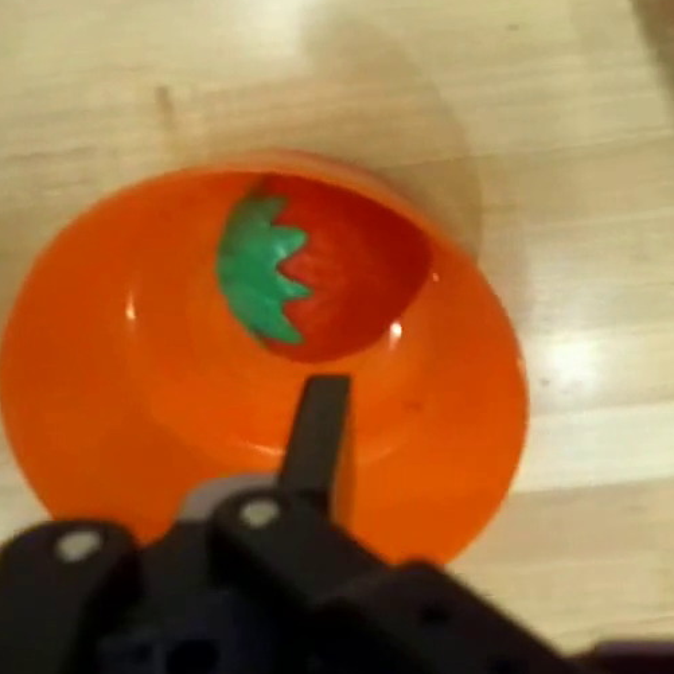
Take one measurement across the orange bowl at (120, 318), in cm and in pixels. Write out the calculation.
True span: about 12.0 cm
Edges: (4, 325), (526, 373)
Apparent span = sqrt((526 - 4)^2 + (373 - 325)^2) = 524 px
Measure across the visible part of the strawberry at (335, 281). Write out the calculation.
True span: about 5.0 cm
Edges: (226, 220), (399, 317)
Apparent span = sqrt((399 - 226)^2 + (317 - 220)^2) = 198 px
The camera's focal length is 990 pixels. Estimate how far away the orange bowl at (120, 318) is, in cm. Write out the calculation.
Depth = focal length * true span / apparent span = 990 * 12.0 / 524 = 22.7 cm
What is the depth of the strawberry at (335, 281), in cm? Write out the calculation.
Depth = focal length * true span / apparent span = 990 * 5.0 / 198 = 25.0 cm
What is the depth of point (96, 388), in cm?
24.4
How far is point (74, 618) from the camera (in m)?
0.093
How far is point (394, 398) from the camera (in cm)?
26.5
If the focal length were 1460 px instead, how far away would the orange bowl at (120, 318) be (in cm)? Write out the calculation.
Depth = focal length * true span / apparent span = 1460 * 12.0 / 524 = 33.4 cm
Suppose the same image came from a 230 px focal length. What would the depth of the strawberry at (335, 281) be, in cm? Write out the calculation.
Depth = focal length * true span / apparent span = 230 * 5.0 / 198 = 5.8 cm
